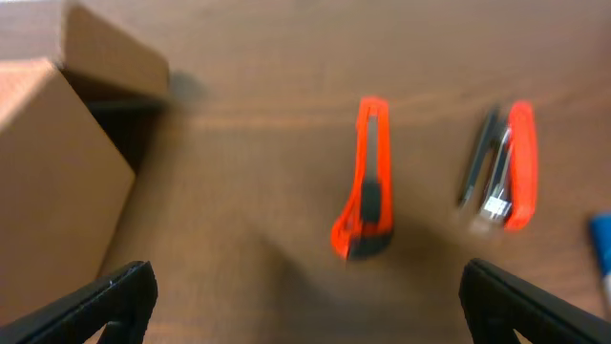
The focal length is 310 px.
Give the horizontal offset in the image from the fingertips to the orange box cutter at pixel column 361, row 232. (Unit: inches) Format: JSON Count right as positive. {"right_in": 1.4}
What is the separation between the fingertips and the blue marker? (Unit: inches) Format: JSON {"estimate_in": 8.0}
What is the distance between the camera and the orange box cutter at pixel column 361, row 232? (Unit: inches) Format: JSON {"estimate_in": 7.7}
